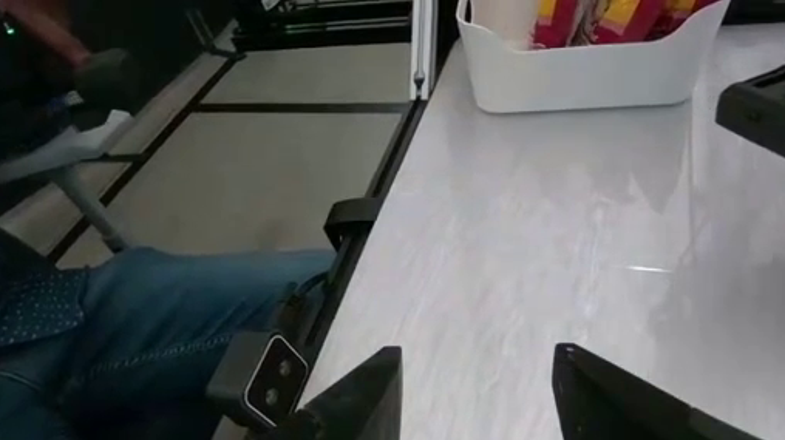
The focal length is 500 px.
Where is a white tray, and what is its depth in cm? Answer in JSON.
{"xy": [637, 74], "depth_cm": 37.6}
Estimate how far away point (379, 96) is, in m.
2.045
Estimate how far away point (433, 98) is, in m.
0.466
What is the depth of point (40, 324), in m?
0.574
